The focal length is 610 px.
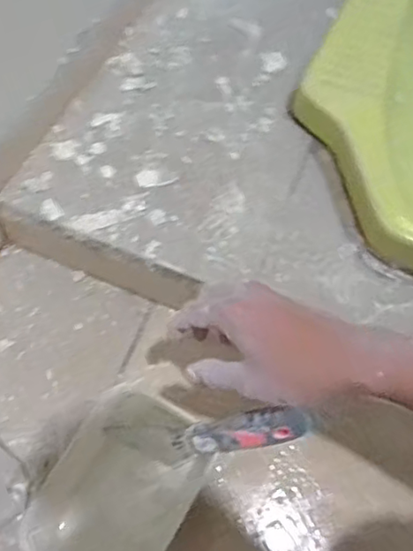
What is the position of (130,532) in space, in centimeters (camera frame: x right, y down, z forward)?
(-7.3, 24.6, 57.1)

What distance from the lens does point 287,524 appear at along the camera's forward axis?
0.591 metres

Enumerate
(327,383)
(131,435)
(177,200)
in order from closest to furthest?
(327,383) < (131,435) < (177,200)

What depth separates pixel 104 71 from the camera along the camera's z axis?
2.308 ft

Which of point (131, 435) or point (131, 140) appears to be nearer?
point (131, 435)

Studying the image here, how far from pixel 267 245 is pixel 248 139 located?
0.130 meters

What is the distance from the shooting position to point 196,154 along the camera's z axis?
26.29 inches

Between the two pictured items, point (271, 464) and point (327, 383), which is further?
point (271, 464)

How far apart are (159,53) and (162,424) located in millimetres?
434

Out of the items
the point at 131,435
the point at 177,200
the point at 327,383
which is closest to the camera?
the point at 327,383

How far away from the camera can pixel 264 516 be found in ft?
1.946

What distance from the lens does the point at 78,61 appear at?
0.693 m

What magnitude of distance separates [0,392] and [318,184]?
0.403m

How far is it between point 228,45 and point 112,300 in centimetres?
34.0

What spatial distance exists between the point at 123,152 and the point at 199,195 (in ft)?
0.320

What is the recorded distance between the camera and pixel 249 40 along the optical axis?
744mm

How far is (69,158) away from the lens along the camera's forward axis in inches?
25.92

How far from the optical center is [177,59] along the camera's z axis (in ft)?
2.374

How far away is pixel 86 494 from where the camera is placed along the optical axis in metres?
0.573

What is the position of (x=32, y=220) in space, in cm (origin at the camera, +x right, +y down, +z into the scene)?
(-18.3, -5.8, 62.9)

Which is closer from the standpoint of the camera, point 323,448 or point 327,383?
point 327,383

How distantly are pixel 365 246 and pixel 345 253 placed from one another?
0.072ft

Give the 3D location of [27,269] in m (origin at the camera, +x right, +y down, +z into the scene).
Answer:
(-0.204, -0.007, 0.681)
